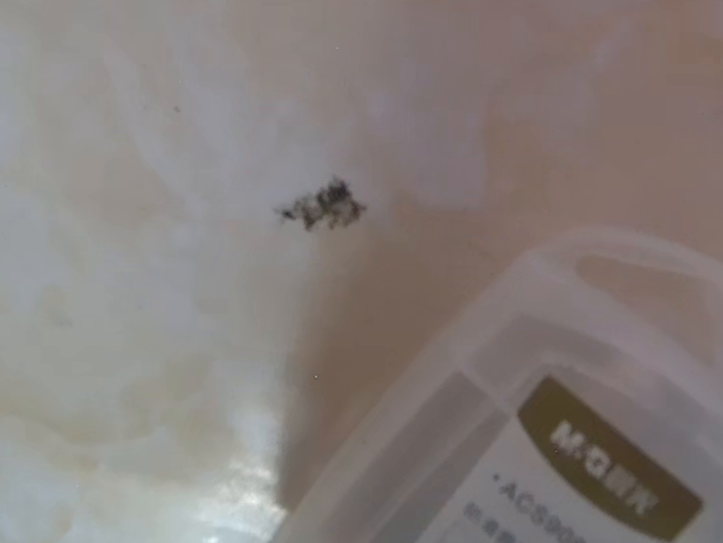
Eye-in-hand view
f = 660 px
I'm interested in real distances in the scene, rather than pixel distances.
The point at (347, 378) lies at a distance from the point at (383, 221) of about 2.5 centimeters.
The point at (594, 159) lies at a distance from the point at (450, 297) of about 2.9 centimeters.
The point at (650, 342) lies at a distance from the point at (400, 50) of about 5.5 centimeters.
